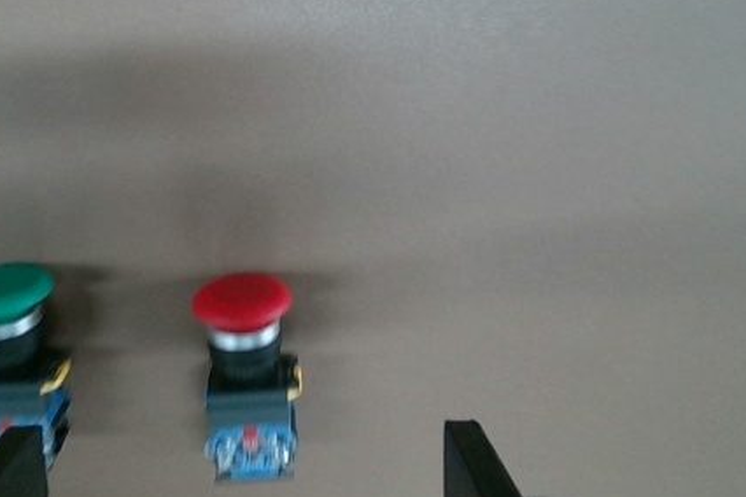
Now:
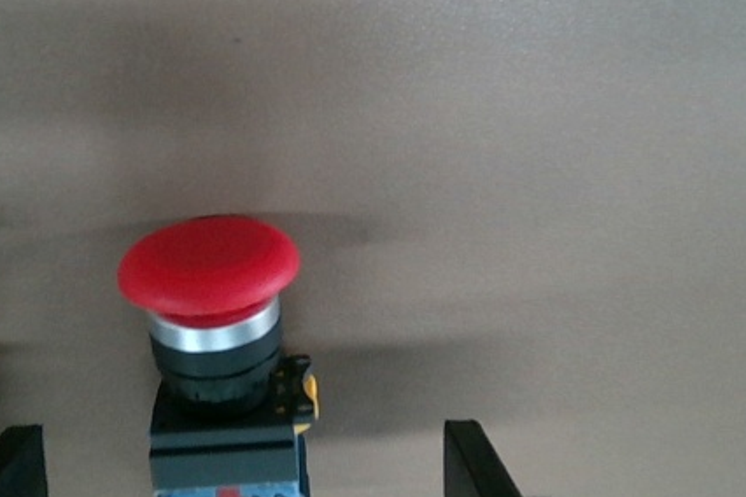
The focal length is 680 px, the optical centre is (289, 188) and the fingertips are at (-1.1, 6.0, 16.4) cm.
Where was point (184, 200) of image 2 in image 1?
[227, 264]
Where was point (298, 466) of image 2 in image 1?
[290, 419]
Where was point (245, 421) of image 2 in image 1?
[260, 388]
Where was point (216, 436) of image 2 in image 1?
[244, 398]
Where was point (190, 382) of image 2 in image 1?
[229, 367]
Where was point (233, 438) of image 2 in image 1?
[254, 399]
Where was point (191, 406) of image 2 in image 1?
[230, 380]
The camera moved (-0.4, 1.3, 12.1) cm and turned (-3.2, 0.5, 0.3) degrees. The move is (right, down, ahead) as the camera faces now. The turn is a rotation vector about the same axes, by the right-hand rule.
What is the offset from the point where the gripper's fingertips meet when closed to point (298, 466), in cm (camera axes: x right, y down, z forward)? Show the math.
In image 1: (290, 419)
Lens distortion: small
Corrected for the turn = (290, 419) rotated by (3.2, -0.5, -0.3) degrees = (285, 377)
Shift in y = 377 - 466 = -89 px
Pixels from centre = 377 - 188 = 189 px
Depth = (focal length * move down - pixels from centre * move ahead) / shift = (680 * 1.3 - 189 * 12.1) / (-89) = (884 - 2286.9) / (-89) = -1402.9 / (-89) = 15.8 cm
Right of the camera = (x - centre x) * depth / focal length = (298 - 289) * 15.8 / 680 = 0.2 cm
Down from the camera = (y - centre y) * depth / focal length = (466 - 188) * 15.8 / 680 = 6.5 cm
Offset = (right, down, depth) - fingertips = (0.2, 6.5, 15.8) - (-1.1, 6.0, 16.4) = (1.3, 0.5, -0.6) cm
Would closing now pinch that exact spot? yes
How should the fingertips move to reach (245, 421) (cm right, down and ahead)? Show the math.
In image 1: (260, 388)
Lens distortion: small
Corrected for the turn = (260, 388) rotated by (3.2, -0.5, -0.3) degrees = (255, 348)
Shift in y = 348 - 421 = -73 px
Pixels from centre = 348 - 188 = 160 px
Depth = (focal length * move down - pixels from centre * move ahead) / shift = (680 * 1.3 - 160 * 12.1) / (-73) = (884 - 1936) / (-73) = -1052 / (-73) = 14.4 cm
Right of the camera = (x - centre x) * depth / focal length = (245 - 289) * 14.4 / 680 = -0.9 cm
Down from the camera = (y - centre y) * depth / focal length = (421 - 188) * 14.4 / 680 = 4.9 cm
Offset = (right, down, depth) - fingertips = (-0.9, 4.9, 14.4) - (-1.1, 6.0, 16.4) = (0.2, -1.1, -2.0) cm
Would closing now pinch that exact spot? maybe
